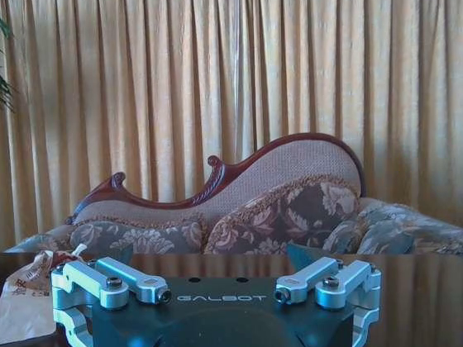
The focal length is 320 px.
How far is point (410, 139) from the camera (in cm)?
221.2
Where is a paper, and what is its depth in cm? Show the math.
Position in the image: (25, 296)
Opposite edges: (19, 340), (47, 250)
Size in the image = sqrt((47 - 19)^2 + (340 - 250)^2) = 94 px
Real size ≈ 12.8 cm
Depth = focal length * real size / size in the image = 320 * 12.8 / 94 = 43.6 cm
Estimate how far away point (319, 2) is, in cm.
223.3
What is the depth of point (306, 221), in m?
1.50
